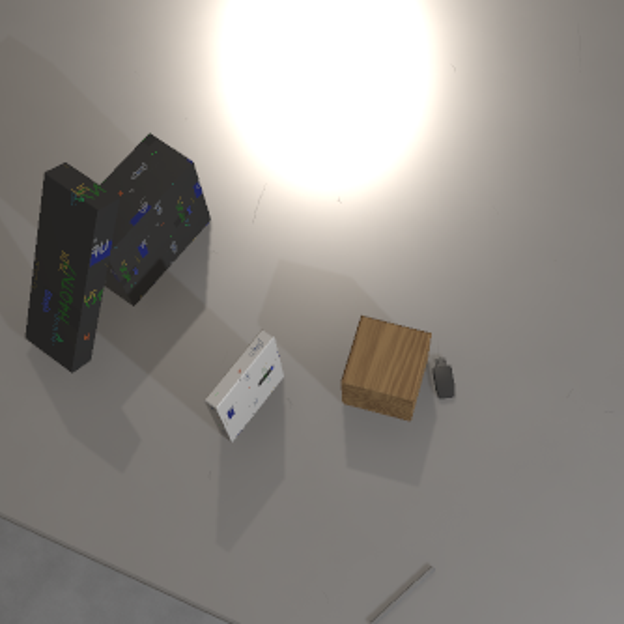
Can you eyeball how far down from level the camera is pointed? 67 degrees
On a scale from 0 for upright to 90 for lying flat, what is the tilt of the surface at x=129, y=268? 0 degrees
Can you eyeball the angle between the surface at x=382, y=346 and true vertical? 90 degrees
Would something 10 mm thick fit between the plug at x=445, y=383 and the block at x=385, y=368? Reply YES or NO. NO
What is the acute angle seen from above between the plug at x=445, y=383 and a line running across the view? 83 degrees
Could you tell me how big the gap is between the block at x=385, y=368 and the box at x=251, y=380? 47 mm
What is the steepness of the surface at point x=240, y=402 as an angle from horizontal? 90 degrees
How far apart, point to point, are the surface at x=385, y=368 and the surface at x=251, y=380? 92 mm
